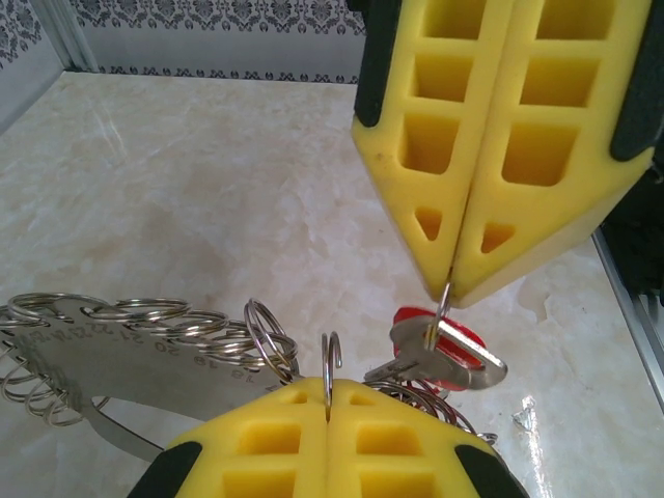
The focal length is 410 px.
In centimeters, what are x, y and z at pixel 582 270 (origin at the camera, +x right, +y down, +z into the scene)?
(24.0, 1.7, 37.7)

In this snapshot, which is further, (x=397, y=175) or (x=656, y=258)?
(x=656, y=258)

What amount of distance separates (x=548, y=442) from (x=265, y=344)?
0.872 feet

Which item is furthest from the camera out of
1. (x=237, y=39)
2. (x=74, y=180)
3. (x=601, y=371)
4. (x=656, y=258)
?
(x=237, y=39)

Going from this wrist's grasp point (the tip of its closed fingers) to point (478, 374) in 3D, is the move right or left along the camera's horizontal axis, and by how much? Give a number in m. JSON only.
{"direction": "right", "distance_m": 0.039}

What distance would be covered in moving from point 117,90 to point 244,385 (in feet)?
2.039

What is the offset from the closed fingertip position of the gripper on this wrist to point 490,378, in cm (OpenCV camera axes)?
(4.2, -0.1, 1.2)

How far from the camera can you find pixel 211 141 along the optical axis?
510mm

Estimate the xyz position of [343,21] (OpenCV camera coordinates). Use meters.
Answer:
(0.028, -0.344, 0.603)

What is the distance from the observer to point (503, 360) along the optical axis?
32.2 cm

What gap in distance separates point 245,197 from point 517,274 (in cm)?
38.9

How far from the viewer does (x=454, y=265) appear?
7.5cm

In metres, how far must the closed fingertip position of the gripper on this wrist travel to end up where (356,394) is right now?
0.013

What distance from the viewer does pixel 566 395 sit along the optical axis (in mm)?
304

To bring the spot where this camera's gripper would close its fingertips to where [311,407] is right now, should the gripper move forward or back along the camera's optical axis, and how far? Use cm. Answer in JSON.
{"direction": "back", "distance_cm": 1.7}

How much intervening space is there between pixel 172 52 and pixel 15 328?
2.226 ft

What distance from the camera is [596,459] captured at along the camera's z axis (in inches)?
10.86

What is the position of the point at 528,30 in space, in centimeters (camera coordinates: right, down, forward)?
(3.4, -3.7, 6.7)

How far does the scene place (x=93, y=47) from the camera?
2.225ft

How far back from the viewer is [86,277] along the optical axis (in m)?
0.379

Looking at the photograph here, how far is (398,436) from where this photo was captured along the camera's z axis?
73 millimetres

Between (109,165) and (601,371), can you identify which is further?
(109,165)

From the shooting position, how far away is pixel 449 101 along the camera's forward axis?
0.081 meters

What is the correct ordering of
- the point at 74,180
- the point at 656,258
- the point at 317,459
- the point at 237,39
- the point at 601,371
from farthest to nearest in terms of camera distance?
the point at 237,39 > the point at 74,180 > the point at 656,258 > the point at 601,371 > the point at 317,459

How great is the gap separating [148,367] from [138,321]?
0.017m

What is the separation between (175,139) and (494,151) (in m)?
0.510

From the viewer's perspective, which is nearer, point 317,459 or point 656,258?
point 317,459
